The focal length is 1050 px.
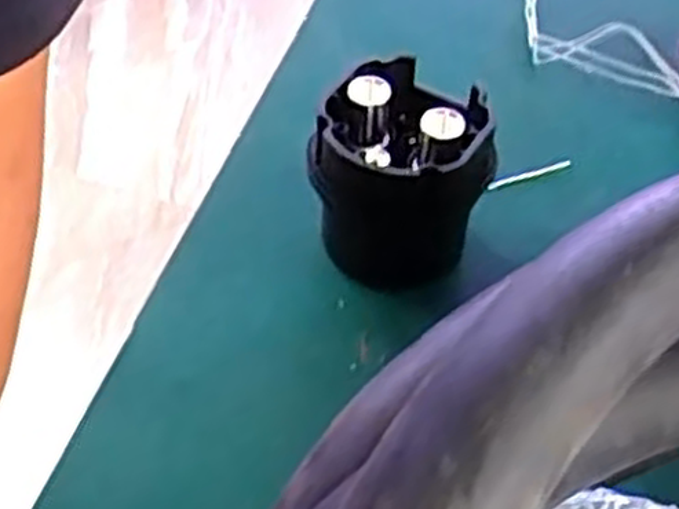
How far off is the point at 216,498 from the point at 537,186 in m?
0.218

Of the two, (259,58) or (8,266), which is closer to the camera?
(8,266)

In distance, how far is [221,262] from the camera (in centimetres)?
46.1

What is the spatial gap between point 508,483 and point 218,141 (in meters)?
1.582

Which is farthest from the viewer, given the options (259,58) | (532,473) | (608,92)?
(259,58)

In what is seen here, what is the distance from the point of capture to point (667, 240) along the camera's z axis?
27.6 centimetres

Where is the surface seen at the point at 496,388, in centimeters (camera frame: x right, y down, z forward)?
(3.6, 3.1, 24.4)

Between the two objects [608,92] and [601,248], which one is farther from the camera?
[608,92]

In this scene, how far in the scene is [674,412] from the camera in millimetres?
298

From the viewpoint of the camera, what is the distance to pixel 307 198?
0.476m

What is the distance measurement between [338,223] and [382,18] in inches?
6.56

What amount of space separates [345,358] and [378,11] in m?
0.236

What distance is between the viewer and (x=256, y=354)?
1.439ft

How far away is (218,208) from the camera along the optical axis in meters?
0.480

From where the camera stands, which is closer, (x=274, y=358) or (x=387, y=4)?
(x=274, y=358)

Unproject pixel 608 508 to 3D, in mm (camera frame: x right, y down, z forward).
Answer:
(81, 77, 320)

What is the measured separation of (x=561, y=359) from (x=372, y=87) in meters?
0.203

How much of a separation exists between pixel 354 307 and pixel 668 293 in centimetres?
19.7

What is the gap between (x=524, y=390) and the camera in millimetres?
242

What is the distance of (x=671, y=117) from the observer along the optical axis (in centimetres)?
53.5

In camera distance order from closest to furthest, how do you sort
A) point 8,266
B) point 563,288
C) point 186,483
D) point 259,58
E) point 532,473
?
point 532,473, point 563,288, point 8,266, point 186,483, point 259,58

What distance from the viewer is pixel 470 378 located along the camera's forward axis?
25.5cm

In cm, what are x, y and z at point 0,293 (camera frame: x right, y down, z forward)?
(-9.6, 1.1, 29.3)
